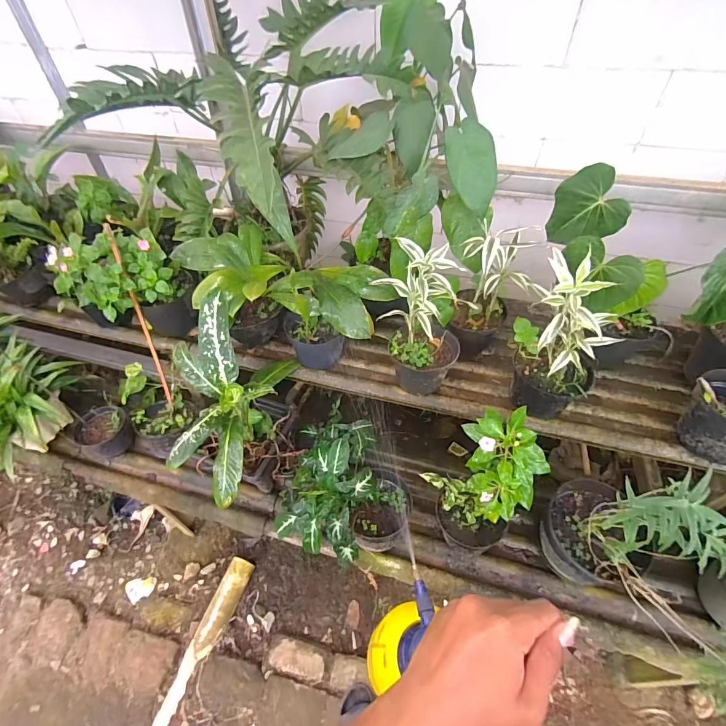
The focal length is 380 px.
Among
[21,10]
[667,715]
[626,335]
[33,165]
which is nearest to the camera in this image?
[626,335]

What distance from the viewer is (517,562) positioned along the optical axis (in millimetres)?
1010

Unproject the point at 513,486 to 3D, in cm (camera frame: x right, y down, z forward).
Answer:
(31.9, 26.3, 80.3)

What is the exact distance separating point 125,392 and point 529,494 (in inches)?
48.45

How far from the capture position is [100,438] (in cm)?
118.9

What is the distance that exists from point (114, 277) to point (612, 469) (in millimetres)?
2036

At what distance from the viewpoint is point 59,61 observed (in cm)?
157.0

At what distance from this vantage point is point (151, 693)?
1.18m

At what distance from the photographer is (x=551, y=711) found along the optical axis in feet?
3.81

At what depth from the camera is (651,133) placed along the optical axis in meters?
1.24

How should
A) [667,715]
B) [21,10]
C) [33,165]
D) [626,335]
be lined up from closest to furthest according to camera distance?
[626,335]
[667,715]
[33,165]
[21,10]

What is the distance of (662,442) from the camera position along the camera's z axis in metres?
0.91

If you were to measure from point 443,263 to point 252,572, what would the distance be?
132.8cm

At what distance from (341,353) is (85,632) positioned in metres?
1.29

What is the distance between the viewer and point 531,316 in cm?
124.8

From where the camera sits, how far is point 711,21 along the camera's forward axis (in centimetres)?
102.3

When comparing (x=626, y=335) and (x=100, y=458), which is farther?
(x=100, y=458)

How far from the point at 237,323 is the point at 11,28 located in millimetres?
1845

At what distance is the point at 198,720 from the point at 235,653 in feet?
0.59

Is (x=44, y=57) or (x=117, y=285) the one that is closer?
(x=117, y=285)

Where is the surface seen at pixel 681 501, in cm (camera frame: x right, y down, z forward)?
(53.4, 23.3, 63.5)

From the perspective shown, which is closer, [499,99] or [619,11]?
[619,11]

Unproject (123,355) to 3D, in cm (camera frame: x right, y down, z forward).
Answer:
(-102.2, -3.0, 161.8)
